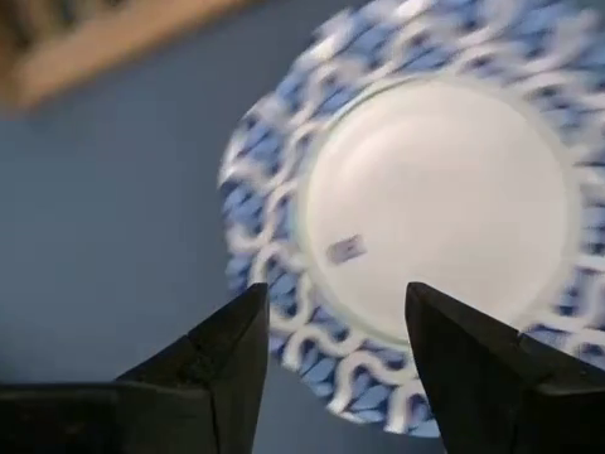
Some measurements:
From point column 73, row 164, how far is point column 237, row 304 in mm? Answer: 185 mm
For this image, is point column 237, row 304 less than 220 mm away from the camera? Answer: yes
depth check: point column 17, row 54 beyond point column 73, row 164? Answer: no
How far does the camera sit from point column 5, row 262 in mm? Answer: 248 mm
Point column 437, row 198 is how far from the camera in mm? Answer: 188 mm
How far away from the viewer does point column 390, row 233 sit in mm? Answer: 194 mm
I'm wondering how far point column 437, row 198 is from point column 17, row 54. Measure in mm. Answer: 210 mm
